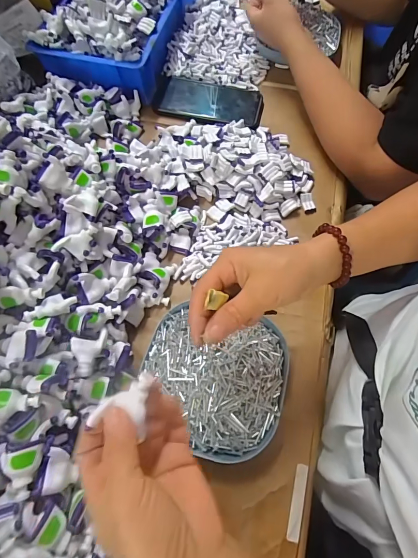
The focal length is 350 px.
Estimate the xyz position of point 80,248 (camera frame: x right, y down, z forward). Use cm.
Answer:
(-13.0, -3.6, 37.8)

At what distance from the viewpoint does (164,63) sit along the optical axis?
0.570 meters

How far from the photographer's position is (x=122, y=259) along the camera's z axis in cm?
41.1

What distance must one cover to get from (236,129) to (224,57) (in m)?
0.191

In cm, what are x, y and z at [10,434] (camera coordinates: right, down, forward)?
(-15.8, 12.1, 32.4)

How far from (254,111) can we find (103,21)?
0.253m

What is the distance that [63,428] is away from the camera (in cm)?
34.9

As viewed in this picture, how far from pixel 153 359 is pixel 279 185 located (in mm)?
260

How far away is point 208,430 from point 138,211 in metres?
0.254

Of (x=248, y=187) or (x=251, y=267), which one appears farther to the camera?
(x=248, y=187)

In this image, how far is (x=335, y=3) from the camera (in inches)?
22.39

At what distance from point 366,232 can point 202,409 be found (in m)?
0.222

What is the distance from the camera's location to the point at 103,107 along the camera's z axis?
522 mm

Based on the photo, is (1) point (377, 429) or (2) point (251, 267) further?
(1) point (377, 429)

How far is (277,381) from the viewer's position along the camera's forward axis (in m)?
0.364

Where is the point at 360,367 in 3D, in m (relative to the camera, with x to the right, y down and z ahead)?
(0.150, 0.084, 0.346)

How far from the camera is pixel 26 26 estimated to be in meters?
0.530

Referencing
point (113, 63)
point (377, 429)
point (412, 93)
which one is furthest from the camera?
point (113, 63)

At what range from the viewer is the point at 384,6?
23.31 inches

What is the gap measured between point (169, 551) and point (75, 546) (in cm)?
14.6

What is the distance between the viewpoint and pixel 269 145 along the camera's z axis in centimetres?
47.3

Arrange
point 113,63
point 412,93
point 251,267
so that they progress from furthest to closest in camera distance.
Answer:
point 113,63, point 412,93, point 251,267
